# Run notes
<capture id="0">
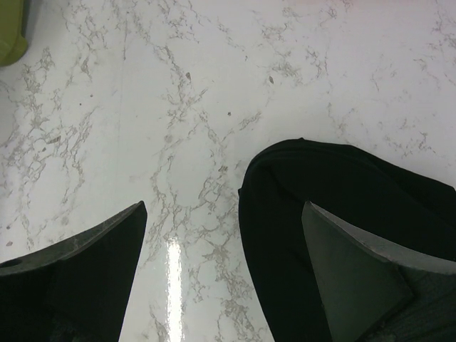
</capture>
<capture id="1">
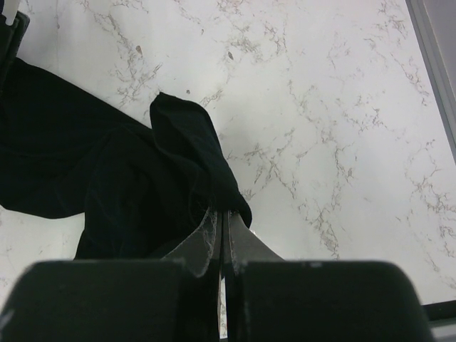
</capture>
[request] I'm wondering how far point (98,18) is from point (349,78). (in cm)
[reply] approximately 36.7 cm
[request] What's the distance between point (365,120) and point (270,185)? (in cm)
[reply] approximately 16.2 cm
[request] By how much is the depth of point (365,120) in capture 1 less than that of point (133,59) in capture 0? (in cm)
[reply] 8.2 cm
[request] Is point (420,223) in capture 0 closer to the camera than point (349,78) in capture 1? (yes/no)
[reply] yes
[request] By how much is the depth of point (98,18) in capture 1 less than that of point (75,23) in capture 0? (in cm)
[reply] 10.4 cm
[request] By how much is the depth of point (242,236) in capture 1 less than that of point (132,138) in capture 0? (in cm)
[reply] 32.5 cm
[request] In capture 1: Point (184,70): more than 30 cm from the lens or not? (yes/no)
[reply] yes
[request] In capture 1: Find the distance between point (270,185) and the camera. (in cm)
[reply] approximately 35.5 cm
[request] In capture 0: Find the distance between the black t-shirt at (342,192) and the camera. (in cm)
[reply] approximately 29.2 cm
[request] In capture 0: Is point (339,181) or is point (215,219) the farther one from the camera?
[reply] point (215,219)
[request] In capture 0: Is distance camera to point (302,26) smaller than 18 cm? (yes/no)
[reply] no
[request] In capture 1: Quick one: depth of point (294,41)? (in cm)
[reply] approximately 39.7 cm
